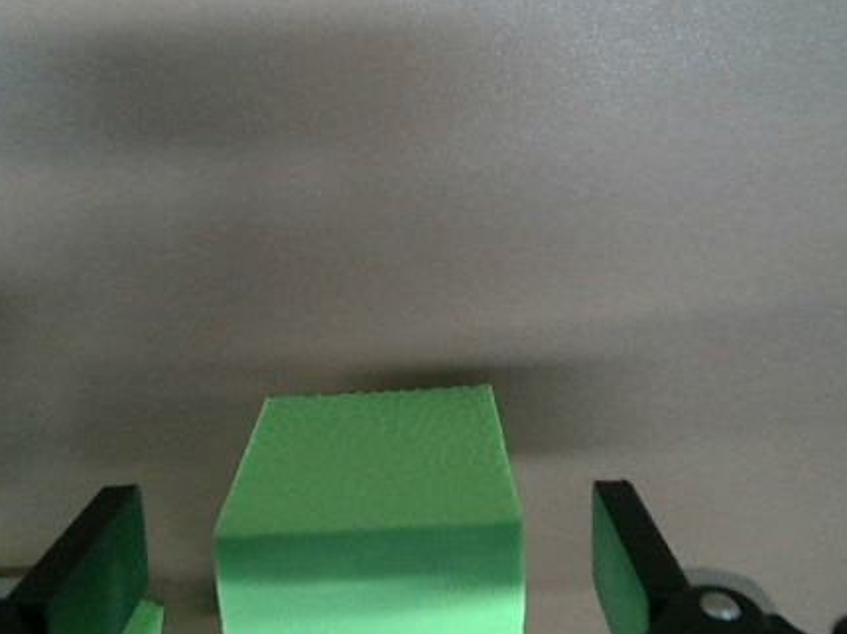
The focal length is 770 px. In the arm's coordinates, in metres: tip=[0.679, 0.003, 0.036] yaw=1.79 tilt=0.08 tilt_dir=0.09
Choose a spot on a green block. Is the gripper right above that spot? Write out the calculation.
Green block: at (369, 566)
Going straight down, the gripper lands at: (369, 493)
Error right in the picture ~ 0.002 m
Error up in the picture ~ -0.001 m
Picture right, in the arm's axes = (cos(yaw), sin(yaw)) = (cos(1.79), sin(1.79)) = (-0.217, 0.976)
Picture up, in the arm's axes = (-sin(yaw), cos(yaw)) = (-0.976, -0.217)
Move = error right * picture right + error up * picture up = 0.002 * (-0.217, 0.976) + (-0.001) * (-0.976, -0.217) = (0.001, 0.002) m
Goal = tip + move = (0.679, 0.003) + (0.001, 0.002) = (0.680, 0.005) m
Distance to move = sqrt(0.001**2 + 0.002**2) = 0.002 m
Lined up (within 0.02 m)? 0.002 < 0.02, so yes
